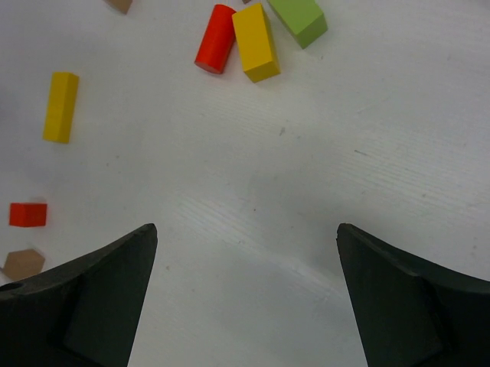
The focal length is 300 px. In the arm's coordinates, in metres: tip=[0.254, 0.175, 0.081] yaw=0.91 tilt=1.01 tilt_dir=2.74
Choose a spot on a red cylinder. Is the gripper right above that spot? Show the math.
Red cylinder: pixel (218, 38)
Spot straight below the gripper: (292, 220)
Offset right in the image ≈ -0.054 m
Offset up in the image ≈ 0.146 m
Image right, in the arm's axes = (cos(yaw), sin(yaw)) = (cos(0.91), sin(0.91)) = (0.614, 0.790)
Image up, in the arm's axes = (-sin(yaw), cos(yaw)) = (-0.790, 0.614)
Move = offset right · image right + offset up · image up = -0.054 · (0.614, 0.790) + 0.146 · (-0.790, 0.614) = (-0.148, 0.047) m
Goal = tip + move = (0.254, 0.175) + (-0.148, 0.047) = (0.106, 0.222) m
Distance to move = √((-0.148)² + 0.047²) = 0.155 m
Lined up (within 0.02 m)? 0.155 ≥ 0.02, so no
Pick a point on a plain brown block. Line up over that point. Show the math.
Plain brown block: pixel (24, 264)
Spot straight below the gripper: (292, 220)
Offset right in the image ≈ -0.291 m
Offset up in the image ≈ -0.050 m
Image right, in the arm's axes = (cos(yaw), sin(yaw)) = (cos(0.91), sin(0.91)) = (0.614, 0.790)
Image up, in the arm's axes = (-sin(yaw), cos(yaw)) = (-0.790, 0.614)
Move = offset right · image right + offset up · image up = -0.291 · (0.614, 0.790) + (-0.050) · (-0.790, 0.614) = (-0.139, -0.261) m
Goal = tip + move = (0.254, 0.175) + (-0.139, -0.261) = (0.115, -0.086) m
Distance to move = √((-0.139)² + (-0.261)²) = 0.296 m
Lined up to begin with (within 0.02 m)? 0.296 ≥ 0.02, so no
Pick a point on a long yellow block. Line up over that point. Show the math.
Long yellow block: pixel (250, 22)
Spot straight below the gripper: (292, 220)
Offset right in the image ≈ -0.025 m
Offset up in the image ≈ 0.151 m
Image right, in the arm's axes = (cos(yaw), sin(yaw)) = (cos(0.91), sin(0.91)) = (0.614, 0.790)
Image up, in the arm's axes = (-sin(yaw), cos(yaw)) = (-0.790, 0.614)
Move = offset right · image right + offset up · image up = -0.025 · (0.614, 0.790) + 0.151 · (-0.790, 0.614) = (-0.135, 0.073) m
Goal = tip + move = (0.254, 0.175) + (-0.135, 0.073) = (0.119, 0.248) m
Distance to move = √((-0.135)² + 0.073²) = 0.153 m
Lined up to begin with (within 0.02 m)? 0.153 ≥ 0.02, so no
